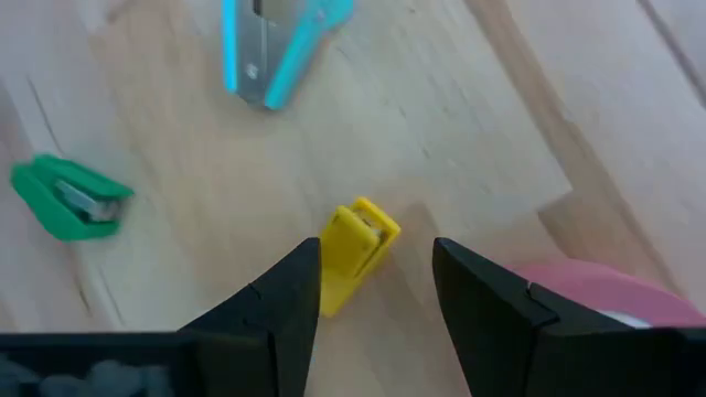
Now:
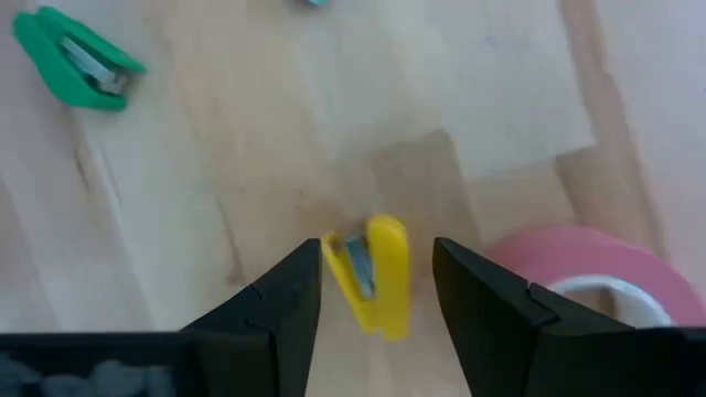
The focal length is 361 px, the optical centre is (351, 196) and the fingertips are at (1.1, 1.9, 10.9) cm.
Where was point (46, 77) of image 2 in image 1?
[44, 220]
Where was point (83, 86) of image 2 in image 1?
[77, 221]
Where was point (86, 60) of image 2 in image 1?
[77, 196]
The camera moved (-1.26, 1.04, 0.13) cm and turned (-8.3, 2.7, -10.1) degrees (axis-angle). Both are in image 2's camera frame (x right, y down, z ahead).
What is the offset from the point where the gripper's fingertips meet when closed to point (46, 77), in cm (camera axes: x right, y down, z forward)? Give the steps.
Same point in image 1: (44, 220)
Lens distortion: small
Corrected for the turn = (44, 220) rotated by (8.3, -2.7, 10.1) degrees = (15, 109)
Disparity in y = 109 − 77 = 32 px
Pixels from centre = 109 − 196 = -87 px
Depth = (focal length × move down − pixels from centre × move ahead) ÷ disparity = (361 × 1.04 − (-87) × 0.13) ÷ 32 = (375.44 − (-11.31)) ÷ 32 = 386.75 ÷ 32 = 12.1 cm
Right of the camera ≈ -10.4 cm
Down from the camera ≈ -4.0 cm
From the fingertips = (right, down, depth) − fingertips = (-10.4, -4.0, 12.1) − (1.1, 1.9, 10.9) = (-11.5, -5.9, 1.2) cm
Between the fingers? no
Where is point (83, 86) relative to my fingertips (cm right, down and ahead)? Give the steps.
Same point in image 1: (77, 221)
Lens distortion: small
Corrected for the turn = (77, 221) rotated by (8.3, -2.7, 10.1) degrees = (51, 116)
Disparity in x = 51 − 83 = -32 px
Pixels from centre = 51 − 351 = -300 px
Depth = (focal length × move right − pixels from centre × move ahead) ÷ disparity = (361 × (-1.26) − (-300) × 0.13) ÷ (-32) = (-454.86 − (-39)) ÷ (-32) = -415.86 ÷ (-32) = 13.0 cm
Right of the camera ≈ -9.8 cm
Down from the camera ≈ -4.0 cm
From the fingertips = (right, down, depth) − fingertips = (-9.8, -4.0, 13.0) − (1.1, 1.9, 10.9) = (-10.9, -5.9, 2.1) cm
Between the fingers? no
